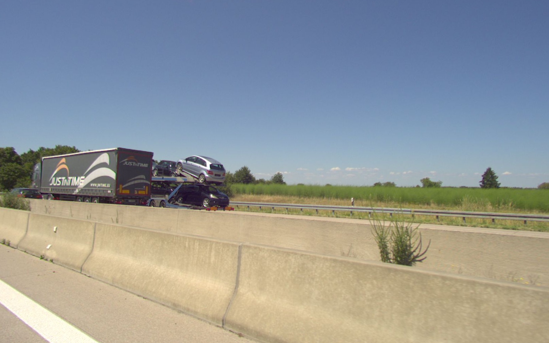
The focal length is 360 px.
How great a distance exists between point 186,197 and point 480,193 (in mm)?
26324

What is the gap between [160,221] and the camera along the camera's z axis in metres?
8.44

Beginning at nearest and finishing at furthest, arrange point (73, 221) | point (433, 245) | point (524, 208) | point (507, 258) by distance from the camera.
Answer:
point (507, 258)
point (433, 245)
point (73, 221)
point (524, 208)

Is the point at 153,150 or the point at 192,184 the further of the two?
the point at 192,184

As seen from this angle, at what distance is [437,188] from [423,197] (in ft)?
39.6

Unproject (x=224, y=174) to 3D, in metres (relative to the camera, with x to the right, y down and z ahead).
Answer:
(-3.21, 0.20, 22.56)

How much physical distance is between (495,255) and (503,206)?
86.9 feet

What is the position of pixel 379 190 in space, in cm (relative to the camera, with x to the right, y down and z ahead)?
(958, 167, 3326)

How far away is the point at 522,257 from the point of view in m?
4.12

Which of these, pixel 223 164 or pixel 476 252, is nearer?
pixel 476 252

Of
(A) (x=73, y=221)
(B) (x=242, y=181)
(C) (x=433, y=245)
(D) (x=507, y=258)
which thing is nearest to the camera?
(D) (x=507, y=258)

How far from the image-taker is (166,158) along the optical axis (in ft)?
73.8

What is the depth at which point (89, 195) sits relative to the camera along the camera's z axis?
24283 millimetres

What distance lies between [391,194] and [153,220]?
27542 millimetres

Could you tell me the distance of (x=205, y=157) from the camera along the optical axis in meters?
24.1

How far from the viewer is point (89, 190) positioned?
2428 cm

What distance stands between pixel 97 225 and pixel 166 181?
12.2 m

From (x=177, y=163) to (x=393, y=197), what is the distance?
19730 millimetres

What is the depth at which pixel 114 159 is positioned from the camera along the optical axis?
73.3 ft

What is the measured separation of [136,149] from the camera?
68.5 ft

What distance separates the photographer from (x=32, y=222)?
25.6 ft

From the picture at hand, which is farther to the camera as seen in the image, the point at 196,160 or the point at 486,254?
the point at 196,160

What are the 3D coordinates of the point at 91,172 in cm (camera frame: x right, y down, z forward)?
(-1277, 4, 2413)
